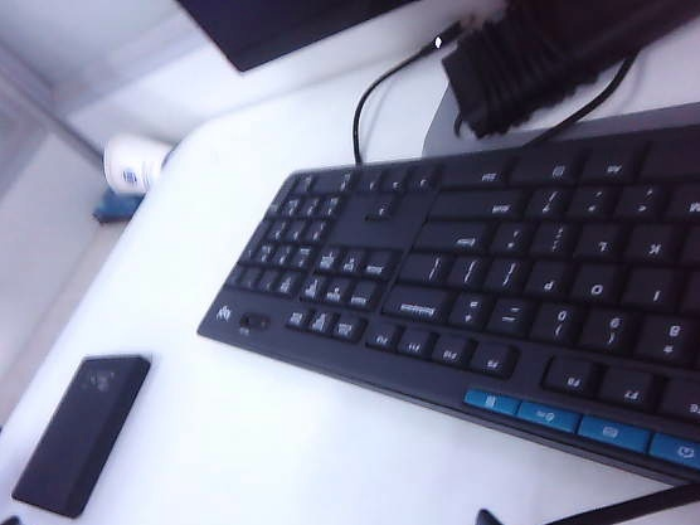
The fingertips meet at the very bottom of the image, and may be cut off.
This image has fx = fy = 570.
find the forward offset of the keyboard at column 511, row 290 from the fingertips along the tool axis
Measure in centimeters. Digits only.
15.0
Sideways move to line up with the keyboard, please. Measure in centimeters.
right: 9.2
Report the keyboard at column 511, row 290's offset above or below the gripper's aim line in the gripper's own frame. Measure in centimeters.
down: 4.2
